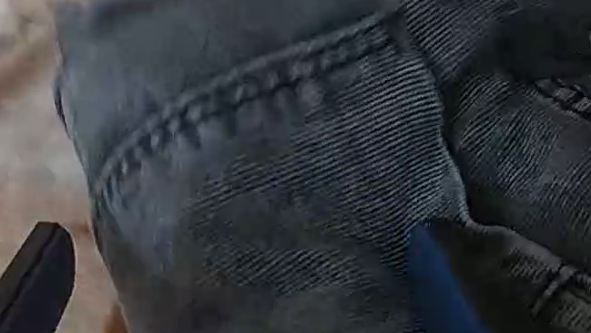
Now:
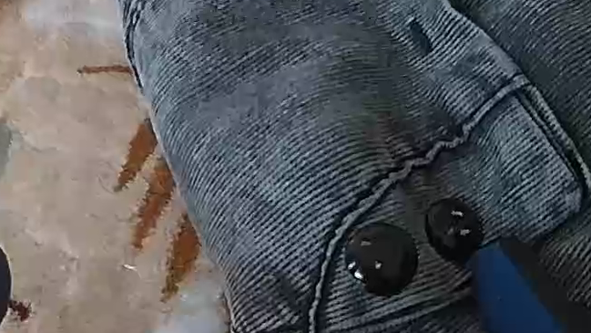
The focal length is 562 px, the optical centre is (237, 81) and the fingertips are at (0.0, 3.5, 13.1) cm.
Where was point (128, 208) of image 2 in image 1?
out of view
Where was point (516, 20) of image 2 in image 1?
[546, 205]
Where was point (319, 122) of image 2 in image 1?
out of view
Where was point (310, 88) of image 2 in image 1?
[318, 321]
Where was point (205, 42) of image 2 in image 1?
[191, 258]
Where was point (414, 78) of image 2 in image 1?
[442, 297]
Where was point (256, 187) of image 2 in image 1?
out of view
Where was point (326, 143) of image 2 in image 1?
out of view
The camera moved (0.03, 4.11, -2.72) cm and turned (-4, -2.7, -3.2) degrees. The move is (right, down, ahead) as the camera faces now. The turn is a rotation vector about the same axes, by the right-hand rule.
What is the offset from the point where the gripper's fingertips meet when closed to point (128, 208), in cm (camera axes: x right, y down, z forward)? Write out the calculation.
In image 1: out of view, so can't triangulate
Depth by eye ~ 17.5 cm
Right of the camera ~ -3.5 cm
Down from the camera ~ 4.1 cm
From the fingertips = (right, down, depth) - fingertips = (-3.5, 4.1, 17.5) - (0.0, 3.5, 13.1) = (-3.5, 0.6, 4.4) cm
Would the fingertips close on that exact spot? no
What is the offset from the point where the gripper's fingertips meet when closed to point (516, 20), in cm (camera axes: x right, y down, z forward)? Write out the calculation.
In image 1: (546, 205)
Lens distortion: too large to triangulate
Depth by eye ~ 13.2 cm
Right of the camera ~ 7.2 cm
Down from the camera ~ -1.6 cm
From the fingertips = (right, down, depth) - fingertips = (7.2, -1.6, 13.2) - (0.0, 3.5, 13.1) = (7.2, -5.1, 0.1) cm
Would the fingertips close on that exact spot? no
